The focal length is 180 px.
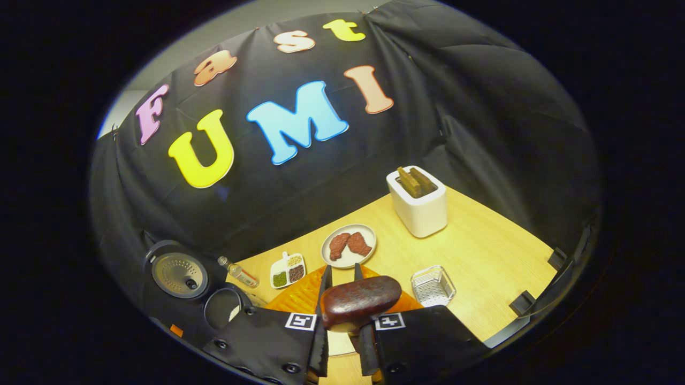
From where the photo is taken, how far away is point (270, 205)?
2.348 ft

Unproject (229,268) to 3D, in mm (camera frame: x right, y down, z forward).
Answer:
(-417, 298, 468)

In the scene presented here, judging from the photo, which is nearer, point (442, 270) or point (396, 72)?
point (442, 270)

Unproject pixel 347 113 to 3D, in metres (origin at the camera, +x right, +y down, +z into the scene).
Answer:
(0.017, -0.430, 0.695)

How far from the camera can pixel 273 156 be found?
652mm

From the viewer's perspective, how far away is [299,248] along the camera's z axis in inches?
26.70

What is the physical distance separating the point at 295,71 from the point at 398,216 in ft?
2.767

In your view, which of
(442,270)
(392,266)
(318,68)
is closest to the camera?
(442,270)

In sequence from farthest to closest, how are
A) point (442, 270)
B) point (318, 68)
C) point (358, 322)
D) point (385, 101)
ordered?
point (385, 101) → point (318, 68) → point (442, 270) → point (358, 322)

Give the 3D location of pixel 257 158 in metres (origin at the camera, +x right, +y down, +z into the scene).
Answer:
(-0.359, -0.180, 0.634)

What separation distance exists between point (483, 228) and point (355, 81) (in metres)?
0.878

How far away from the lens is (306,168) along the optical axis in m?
0.715

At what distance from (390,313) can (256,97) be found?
32.46 inches

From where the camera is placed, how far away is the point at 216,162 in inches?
22.50

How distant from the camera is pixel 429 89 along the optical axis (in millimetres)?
719

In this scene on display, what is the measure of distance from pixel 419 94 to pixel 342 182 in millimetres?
722

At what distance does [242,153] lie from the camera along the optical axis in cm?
60.4

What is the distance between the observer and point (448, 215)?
1.701 ft

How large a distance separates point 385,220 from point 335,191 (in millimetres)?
284

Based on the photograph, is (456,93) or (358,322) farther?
(456,93)

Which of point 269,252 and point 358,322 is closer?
point 358,322

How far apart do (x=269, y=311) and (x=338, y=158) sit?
0.734 m

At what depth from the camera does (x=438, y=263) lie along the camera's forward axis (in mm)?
383
